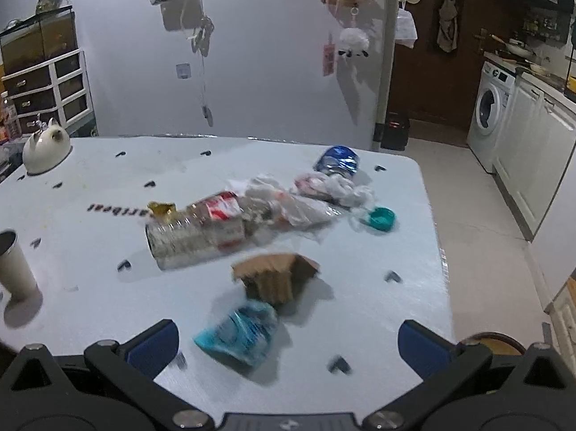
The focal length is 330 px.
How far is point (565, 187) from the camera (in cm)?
122.2
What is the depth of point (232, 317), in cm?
37.7
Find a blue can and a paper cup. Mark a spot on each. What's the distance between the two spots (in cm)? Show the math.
Blue can: pixel (342, 161), depth ≈ 65.3 cm
Paper cup: pixel (3, 255), depth ≈ 38.1 cm
Offset in the image plane ≈ 58.9 cm
Depth offset = 65.3 - 38.1 = 27.2 cm
Total distance = sqrt(offset in the image plane^2 + depth offset^2) = sqrt(58.9^2 + 27.2^2) = 64.9 cm
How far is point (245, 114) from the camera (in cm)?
109.8
